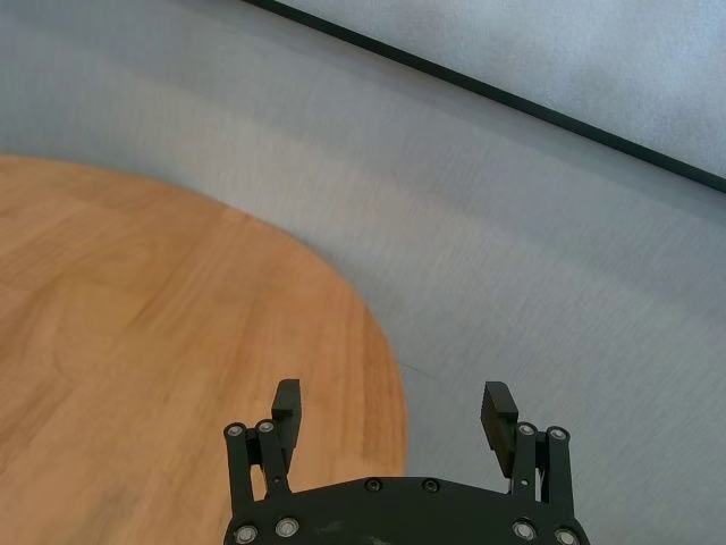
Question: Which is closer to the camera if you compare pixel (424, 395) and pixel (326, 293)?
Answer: Pixel (326, 293)

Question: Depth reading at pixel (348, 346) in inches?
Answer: ~16.7 inches

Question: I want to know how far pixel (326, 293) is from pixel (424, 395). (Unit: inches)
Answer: ~10.0 inches

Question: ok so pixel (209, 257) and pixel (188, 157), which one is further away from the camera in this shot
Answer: Pixel (188, 157)

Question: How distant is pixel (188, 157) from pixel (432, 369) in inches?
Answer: ~17.2 inches

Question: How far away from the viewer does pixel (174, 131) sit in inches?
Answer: ~22.8 inches

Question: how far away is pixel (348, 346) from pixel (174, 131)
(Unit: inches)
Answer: ~14.9 inches

